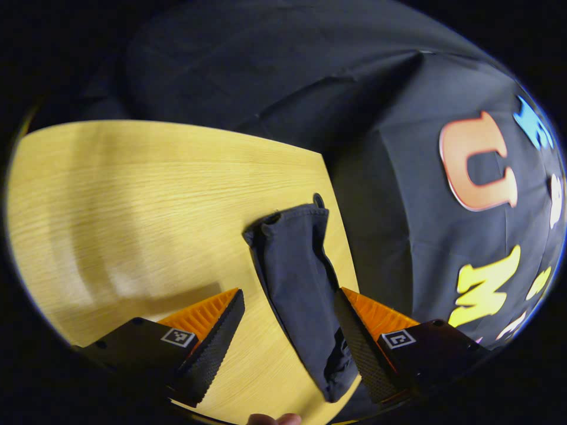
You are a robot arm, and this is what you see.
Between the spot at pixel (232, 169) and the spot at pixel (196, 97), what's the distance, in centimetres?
Around 42.4cm.

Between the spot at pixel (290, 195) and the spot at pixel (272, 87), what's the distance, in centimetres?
Around 38.3cm.

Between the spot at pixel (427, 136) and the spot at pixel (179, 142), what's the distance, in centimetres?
Around 52.2cm.

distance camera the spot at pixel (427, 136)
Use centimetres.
Around 33.8cm.

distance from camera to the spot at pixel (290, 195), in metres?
Around 0.313m.

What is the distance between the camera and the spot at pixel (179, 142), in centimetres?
Around 15.5cm.

